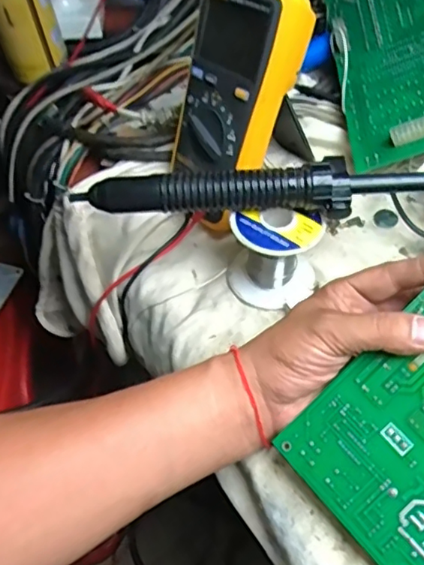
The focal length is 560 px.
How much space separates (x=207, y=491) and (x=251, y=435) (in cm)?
69.9

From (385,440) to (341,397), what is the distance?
34 millimetres

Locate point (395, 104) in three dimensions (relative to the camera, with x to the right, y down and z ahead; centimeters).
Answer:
(15.2, -14.6, 45.8)

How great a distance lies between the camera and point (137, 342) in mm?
477

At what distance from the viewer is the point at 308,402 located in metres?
0.34

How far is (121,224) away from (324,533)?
0.28 meters

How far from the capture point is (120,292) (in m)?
0.47

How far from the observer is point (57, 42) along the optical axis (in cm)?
61.1

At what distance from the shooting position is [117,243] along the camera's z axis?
0.47m

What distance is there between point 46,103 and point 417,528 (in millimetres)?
488

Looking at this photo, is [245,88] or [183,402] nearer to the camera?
[183,402]

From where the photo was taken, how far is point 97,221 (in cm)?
48.1

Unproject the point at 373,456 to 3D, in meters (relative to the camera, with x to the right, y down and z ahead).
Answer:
(0.092, 0.099, 0.317)

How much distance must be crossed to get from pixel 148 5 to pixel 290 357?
0.48 metres

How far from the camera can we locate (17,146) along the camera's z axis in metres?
0.60

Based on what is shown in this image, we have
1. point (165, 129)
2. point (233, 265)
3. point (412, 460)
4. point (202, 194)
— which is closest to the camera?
point (412, 460)

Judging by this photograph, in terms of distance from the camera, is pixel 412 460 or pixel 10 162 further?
pixel 10 162

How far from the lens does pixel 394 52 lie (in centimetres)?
47.8

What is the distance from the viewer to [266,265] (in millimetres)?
414

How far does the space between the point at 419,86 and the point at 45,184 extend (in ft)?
1.17

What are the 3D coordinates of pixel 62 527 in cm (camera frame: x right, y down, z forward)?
(-7.7, 12.7, 29.4)

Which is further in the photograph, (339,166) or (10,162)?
(10,162)

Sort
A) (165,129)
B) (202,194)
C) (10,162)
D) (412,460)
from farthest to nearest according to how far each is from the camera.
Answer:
(10,162)
(165,129)
(202,194)
(412,460)
